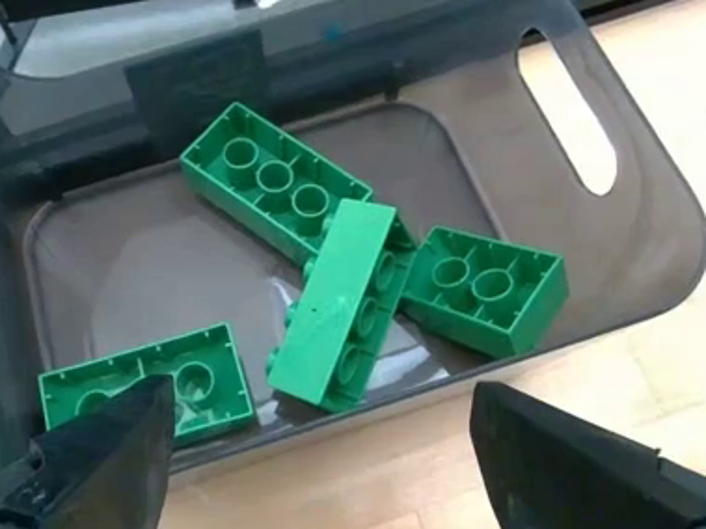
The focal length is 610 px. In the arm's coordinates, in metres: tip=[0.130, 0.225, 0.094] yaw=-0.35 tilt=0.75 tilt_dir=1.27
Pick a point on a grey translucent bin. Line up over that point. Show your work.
Grey translucent bin: at (92, 261)
Going straight down, the gripper lands at: (317, 486)
Gap right in the picture ≈ -0.086 m
Gap up in the picture ≈ 0.085 m
Picture right, in the arm's axes = (cos(yaw), sin(yaw)) = (cos(-0.35), sin(-0.35)) = (0.939, -0.343)
Picture up, in the arm's axes = (-sin(yaw), cos(yaw)) = (0.343, 0.939)
Move = gap right × picture right + gap up × picture up = -0.086 × (0.939, -0.343) + 0.085 × (0.343, 0.939) = (-0.052, 0.109) m
Target = tip + move = (0.130, 0.225) + (-0.052, 0.109) = (0.078, 0.334) m
Length of the move = √((-0.052)² + 0.109²) = 0.121 m
Lined up to begin with (within 0.02 m)? 0.121 ≥ 0.02, so no
